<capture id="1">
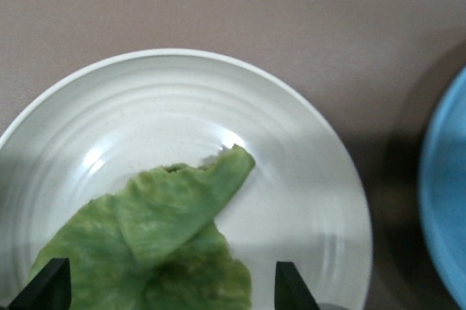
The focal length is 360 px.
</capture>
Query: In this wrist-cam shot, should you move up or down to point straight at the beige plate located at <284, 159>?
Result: up
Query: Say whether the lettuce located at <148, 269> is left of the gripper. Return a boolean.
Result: true
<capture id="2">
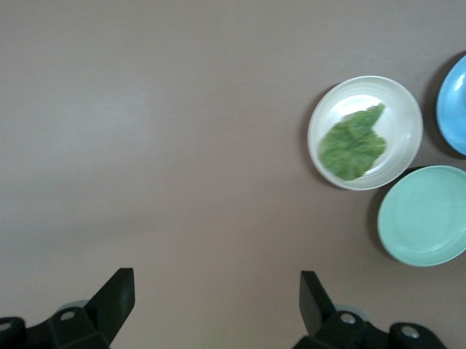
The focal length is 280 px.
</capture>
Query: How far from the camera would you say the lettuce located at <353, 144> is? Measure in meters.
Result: approximately 0.500 m
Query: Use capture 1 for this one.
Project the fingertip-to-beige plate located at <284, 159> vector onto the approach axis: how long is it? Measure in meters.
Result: approximately 0.021 m
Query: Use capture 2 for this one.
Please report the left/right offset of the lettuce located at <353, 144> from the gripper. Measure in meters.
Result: right by 0.220 m
